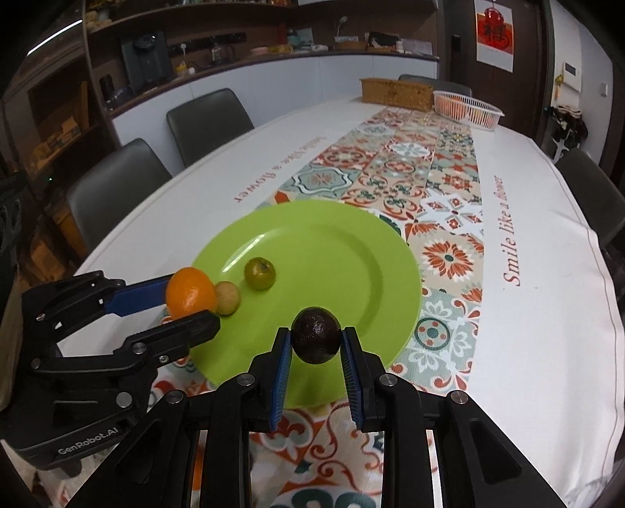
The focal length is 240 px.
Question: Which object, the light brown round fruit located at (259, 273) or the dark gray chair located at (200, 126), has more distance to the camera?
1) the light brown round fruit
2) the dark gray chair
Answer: 2)

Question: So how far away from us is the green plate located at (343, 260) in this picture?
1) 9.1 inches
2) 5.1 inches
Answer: 1)

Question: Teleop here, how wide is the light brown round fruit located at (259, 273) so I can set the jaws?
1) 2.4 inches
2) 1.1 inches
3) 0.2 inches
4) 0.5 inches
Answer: 2)

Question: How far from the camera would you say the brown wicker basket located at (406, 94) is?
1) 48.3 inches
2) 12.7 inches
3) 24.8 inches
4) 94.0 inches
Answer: 3)

